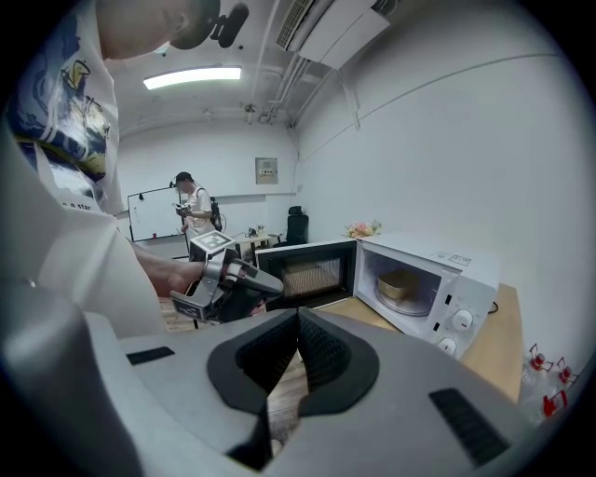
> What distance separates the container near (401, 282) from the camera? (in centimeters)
43.6 centimeters.
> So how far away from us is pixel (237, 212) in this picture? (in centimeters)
260.1 centimeters.
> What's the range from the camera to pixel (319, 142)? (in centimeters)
200.3 centimeters.
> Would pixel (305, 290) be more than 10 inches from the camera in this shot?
Yes.
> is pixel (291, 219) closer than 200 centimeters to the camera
No.
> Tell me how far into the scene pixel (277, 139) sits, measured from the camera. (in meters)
2.618 meters.
